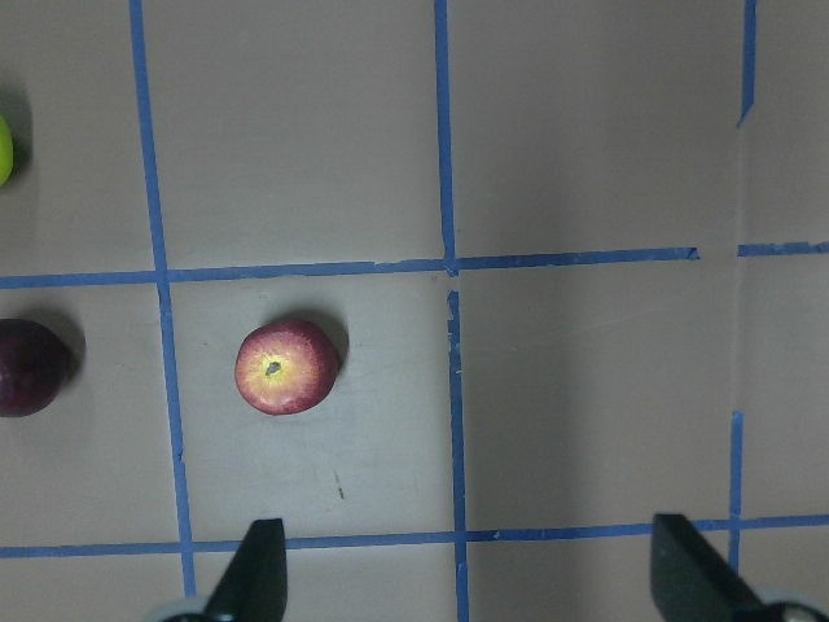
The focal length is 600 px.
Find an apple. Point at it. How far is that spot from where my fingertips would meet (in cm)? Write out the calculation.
Where the fingertips would meet: at (464, 528), depth ≈ 16.0 cm
Apple: at (286, 362), depth ≈ 45.0 cm
Forward = object depth - fingertip depth = 45.0 - 16.0 = 29.0 cm
Right of the fingertips ≈ -11.1 cm
Down from the fingertips ≈ -2.1 cm
Straight-line distance = √(forward² + right² + down²) = √(29.0² + (-11.1)² + (-2.1)²) = 31.1 cm
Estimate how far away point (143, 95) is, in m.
0.48
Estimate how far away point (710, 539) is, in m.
0.53
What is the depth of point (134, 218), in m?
0.49
